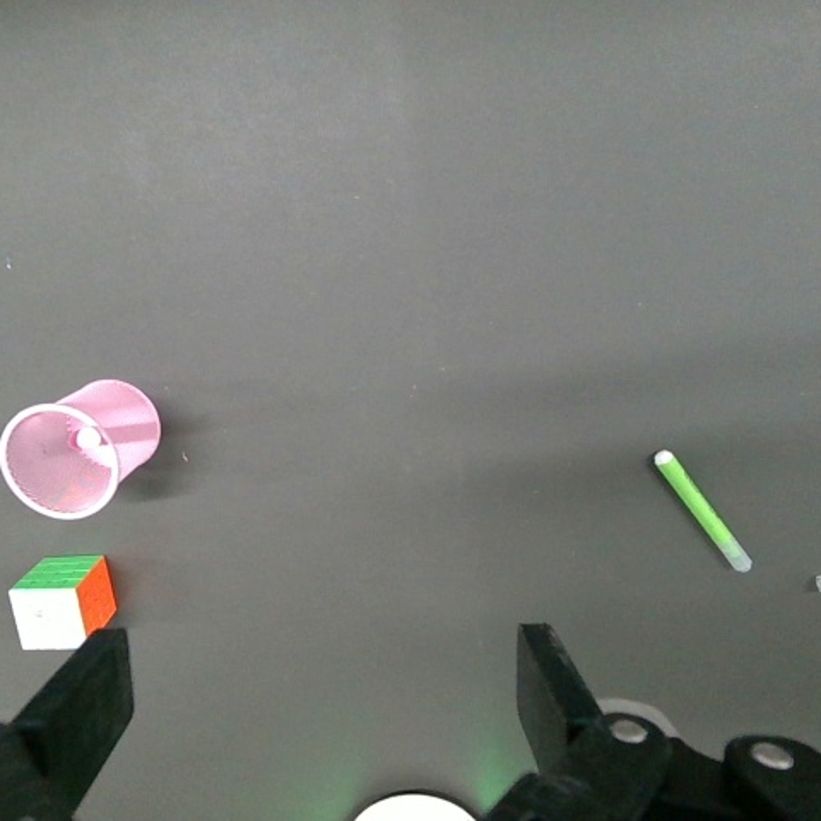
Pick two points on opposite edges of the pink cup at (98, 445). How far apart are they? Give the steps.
Real size ≈ 12.6 cm
Endpoints: (8, 482), (160, 421)
Apparent size = √((160 - 8)² + (482 - 421)²) = 164 px
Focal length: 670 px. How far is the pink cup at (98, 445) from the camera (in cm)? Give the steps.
Distance from the camera = focal length · real size / apparent size = 670 · 12.6 / 164 = 51.5 cm
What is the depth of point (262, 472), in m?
0.579
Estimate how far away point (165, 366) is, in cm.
55.7
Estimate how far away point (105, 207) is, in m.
0.522
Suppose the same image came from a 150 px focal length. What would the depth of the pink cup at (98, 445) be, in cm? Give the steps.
Distance from the camera = focal length · real size / apparent size = 150 · 12.6 / 164 = 11.5 cm
